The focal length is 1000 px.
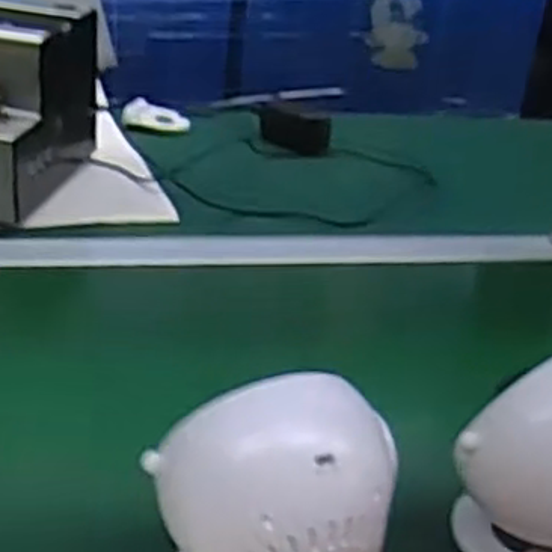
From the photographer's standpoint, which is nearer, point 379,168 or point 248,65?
point 379,168

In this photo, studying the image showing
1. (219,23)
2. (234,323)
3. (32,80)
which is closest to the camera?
(32,80)

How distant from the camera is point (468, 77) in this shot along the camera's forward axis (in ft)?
4.414

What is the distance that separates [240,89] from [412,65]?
0.235 meters

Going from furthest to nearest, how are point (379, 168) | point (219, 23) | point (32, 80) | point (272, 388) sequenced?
point (219, 23)
point (379, 168)
point (32, 80)
point (272, 388)

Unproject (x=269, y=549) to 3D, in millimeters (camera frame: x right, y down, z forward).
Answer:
(-3, 117, 426)

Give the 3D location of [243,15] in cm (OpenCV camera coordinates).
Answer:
(-4.0, -32.0, 123.3)

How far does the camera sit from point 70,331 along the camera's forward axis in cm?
132.3

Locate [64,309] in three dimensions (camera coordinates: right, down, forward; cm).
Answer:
(-28.0, 4.5, 131.8)

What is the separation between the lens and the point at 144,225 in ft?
2.850

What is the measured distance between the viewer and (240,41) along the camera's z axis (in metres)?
1.245

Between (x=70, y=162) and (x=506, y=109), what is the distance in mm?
663

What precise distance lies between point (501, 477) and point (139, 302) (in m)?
0.897

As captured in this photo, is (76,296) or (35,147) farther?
(76,296)

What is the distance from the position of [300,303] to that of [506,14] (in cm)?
47.0

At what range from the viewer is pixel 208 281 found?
1.349 metres

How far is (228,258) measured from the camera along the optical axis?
2.829ft

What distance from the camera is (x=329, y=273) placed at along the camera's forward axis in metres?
1.377

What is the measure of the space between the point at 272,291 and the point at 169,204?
19.61 inches

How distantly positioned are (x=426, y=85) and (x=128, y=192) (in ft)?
1.840

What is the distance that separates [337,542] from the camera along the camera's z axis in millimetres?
432

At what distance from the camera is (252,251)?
861 millimetres
